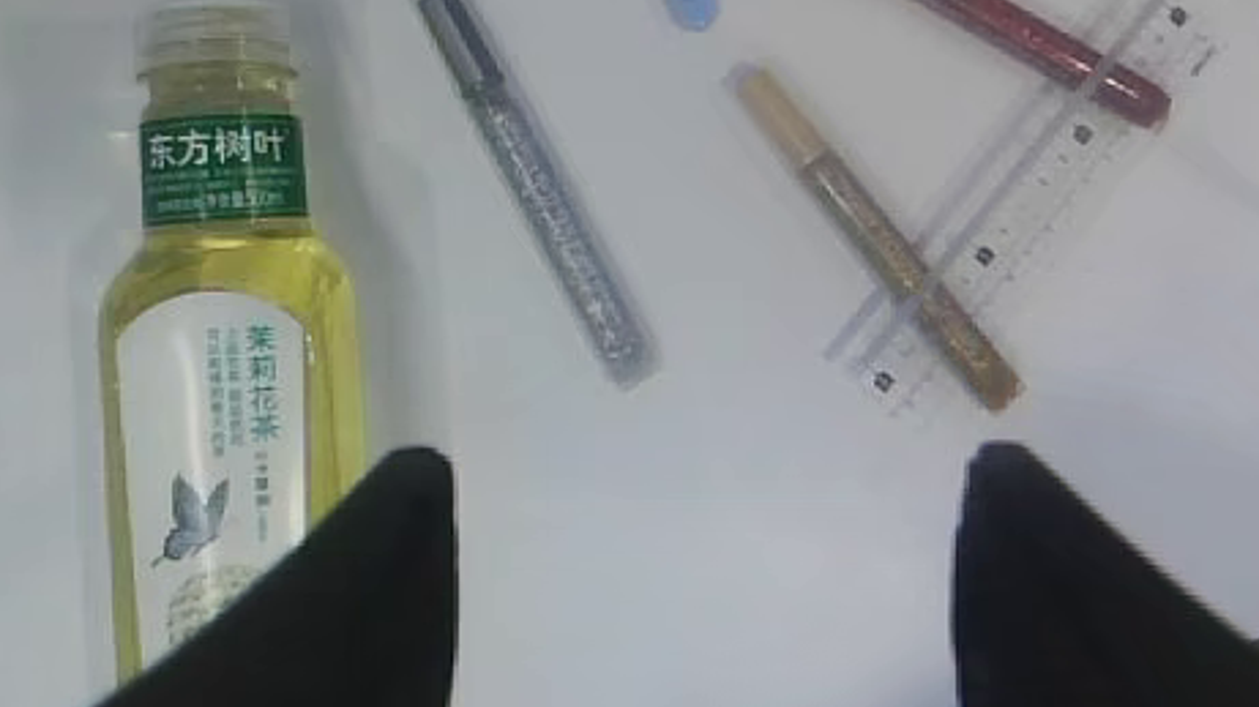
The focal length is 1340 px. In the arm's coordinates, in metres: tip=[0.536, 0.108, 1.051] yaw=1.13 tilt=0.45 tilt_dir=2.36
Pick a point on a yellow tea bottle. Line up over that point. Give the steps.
Yellow tea bottle: pixel (222, 367)
Spot straight below the gripper: (547, 335)
Error right in the image: about -0.082 m
Error up in the image: about -0.003 m
Image right, in the arm's axes = (cos(yaw), sin(yaw)) = (cos(1.13), sin(1.13)) = (0.427, 0.904)
Image up, in the arm's axes = (-sin(yaw), cos(yaw)) = (-0.904, 0.427)
Move = error right * image right + error up * image up = -0.082 * (0.427, 0.904) + (-0.003) * (-0.904, 0.427) = (-0.032, -0.075) m
New position = tip + move = (0.536, 0.108) + (-0.032, -0.075) = (0.504, 0.033) m
Distance to move = sqrt((-0.032)^2 + (-0.075)^2) = 0.082 m
Lined up before moving (within 0.02 m)? 0.082 >= 0.02, so no
